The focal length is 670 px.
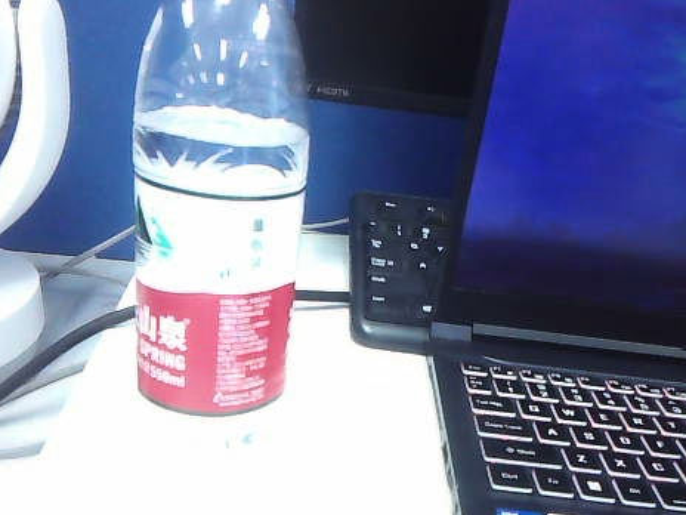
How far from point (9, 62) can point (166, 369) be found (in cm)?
22.9

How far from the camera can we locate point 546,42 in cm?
34.4

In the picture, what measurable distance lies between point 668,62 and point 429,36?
0.162m

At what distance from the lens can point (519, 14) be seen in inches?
13.38

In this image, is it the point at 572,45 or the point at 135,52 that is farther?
the point at 135,52

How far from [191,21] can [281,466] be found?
0.184 m

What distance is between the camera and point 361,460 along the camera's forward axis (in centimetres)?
30.6

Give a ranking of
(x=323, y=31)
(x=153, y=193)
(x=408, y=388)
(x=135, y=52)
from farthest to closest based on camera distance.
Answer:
(x=135, y=52) > (x=323, y=31) > (x=408, y=388) > (x=153, y=193)

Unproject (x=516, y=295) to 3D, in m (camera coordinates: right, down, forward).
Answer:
(0.103, 0.022, 0.392)

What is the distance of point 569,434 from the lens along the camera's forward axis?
0.320m

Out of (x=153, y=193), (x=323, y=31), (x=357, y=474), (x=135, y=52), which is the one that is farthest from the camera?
(x=135, y=52)

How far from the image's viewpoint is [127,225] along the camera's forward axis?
631 millimetres

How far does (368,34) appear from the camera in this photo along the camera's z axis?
0.454 meters

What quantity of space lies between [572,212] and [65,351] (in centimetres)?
30.3

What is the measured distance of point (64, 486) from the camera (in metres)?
0.272

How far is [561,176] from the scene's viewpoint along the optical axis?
36.7 cm

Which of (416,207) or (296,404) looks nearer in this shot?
(296,404)

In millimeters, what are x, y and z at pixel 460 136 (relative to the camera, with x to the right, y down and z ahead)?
(108, -110, 615)

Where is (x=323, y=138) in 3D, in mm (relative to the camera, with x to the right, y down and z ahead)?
(-18, -108, 619)

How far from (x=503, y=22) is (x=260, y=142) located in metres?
0.169

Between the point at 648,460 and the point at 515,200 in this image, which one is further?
the point at 515,200

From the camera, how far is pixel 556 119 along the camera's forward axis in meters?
0.357

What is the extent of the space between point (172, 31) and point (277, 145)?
0.050 m
